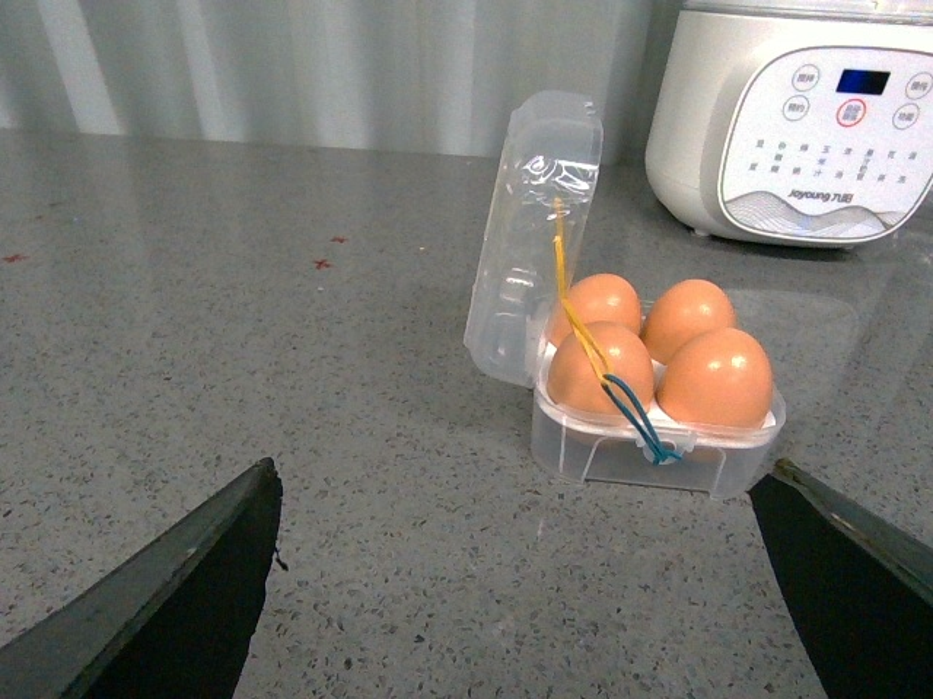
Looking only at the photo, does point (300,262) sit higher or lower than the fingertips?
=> higher
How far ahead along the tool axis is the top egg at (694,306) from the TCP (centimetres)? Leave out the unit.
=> 15.3
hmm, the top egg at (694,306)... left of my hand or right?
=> right
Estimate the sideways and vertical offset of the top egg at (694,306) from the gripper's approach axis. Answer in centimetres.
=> right 9.1, down 3.8
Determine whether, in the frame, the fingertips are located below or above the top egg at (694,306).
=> below
